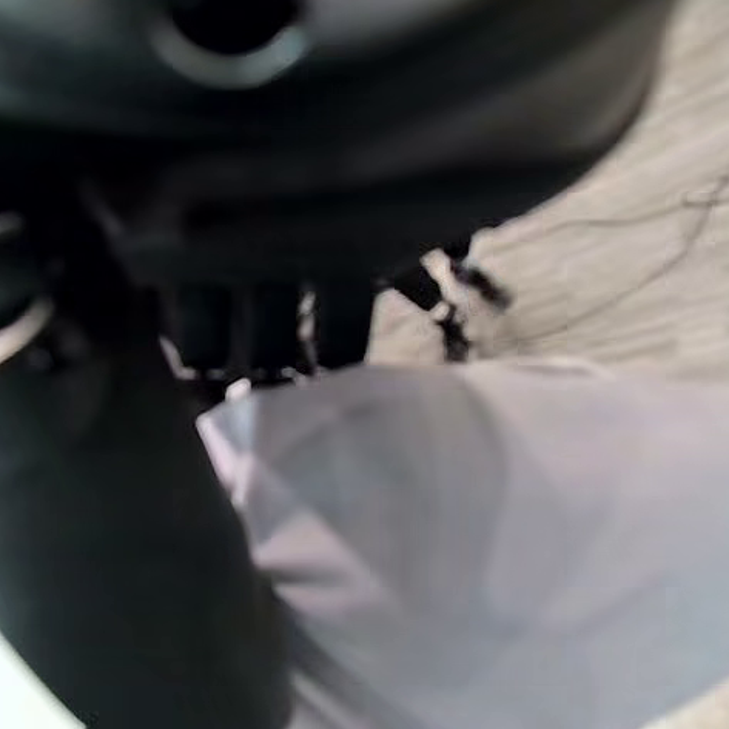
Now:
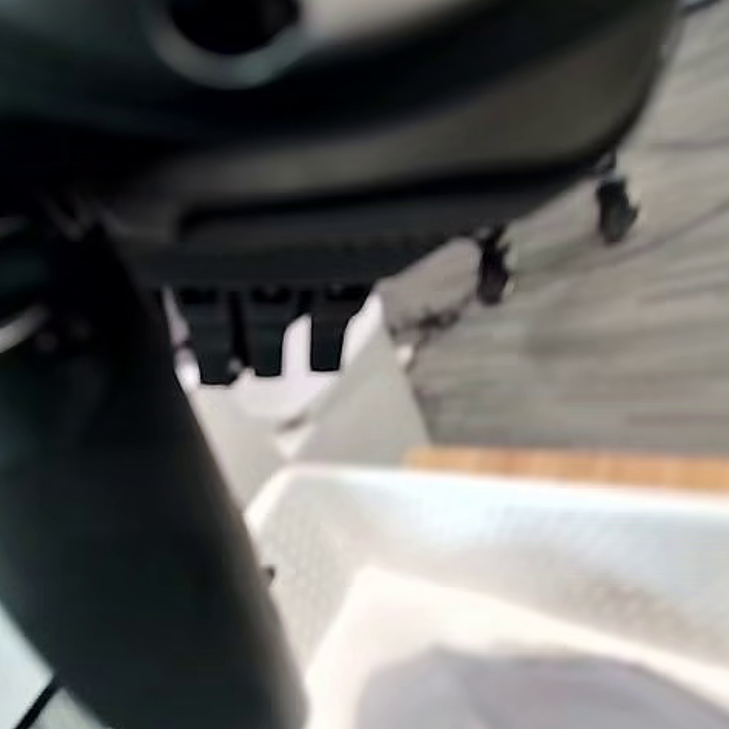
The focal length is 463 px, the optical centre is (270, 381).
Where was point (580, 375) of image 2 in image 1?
hidden
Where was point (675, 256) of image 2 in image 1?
[615, 323]
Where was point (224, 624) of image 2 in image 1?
on the gripper
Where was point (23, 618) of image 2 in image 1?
on the gripper
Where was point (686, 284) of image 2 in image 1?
[627, 348]
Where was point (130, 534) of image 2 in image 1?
on the gripper
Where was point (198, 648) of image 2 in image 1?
on the gripper
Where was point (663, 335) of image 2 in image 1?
hidden
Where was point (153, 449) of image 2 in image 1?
on the gripper
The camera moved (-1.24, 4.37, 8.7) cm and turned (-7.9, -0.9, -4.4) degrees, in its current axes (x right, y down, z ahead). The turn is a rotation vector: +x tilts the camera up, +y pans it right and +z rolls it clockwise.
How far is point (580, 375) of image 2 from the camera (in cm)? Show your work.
Match in image 1: hidden, so can't triangulate
Estimated depth ≈ 101.3 cm
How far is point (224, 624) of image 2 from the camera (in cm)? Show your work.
Match in image 1: it moves with the camera, so can't triangulate
Estimated depth ≈ 7.2 cm
